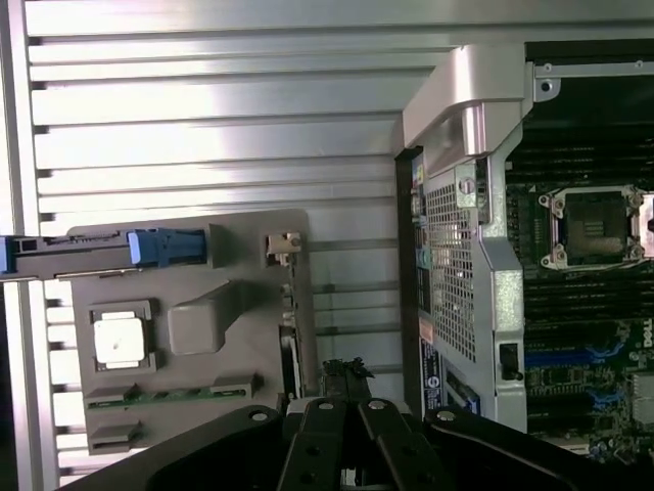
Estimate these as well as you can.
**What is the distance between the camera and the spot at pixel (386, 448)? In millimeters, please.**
~84 millimeters

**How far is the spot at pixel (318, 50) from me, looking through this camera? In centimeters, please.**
~36.8 centimeters

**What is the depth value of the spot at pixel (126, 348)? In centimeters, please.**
~34.7 centimeters

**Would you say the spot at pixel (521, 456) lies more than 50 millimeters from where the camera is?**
Yes

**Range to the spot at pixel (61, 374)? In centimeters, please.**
~37.2 centimeters

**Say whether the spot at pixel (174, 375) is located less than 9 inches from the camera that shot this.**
No

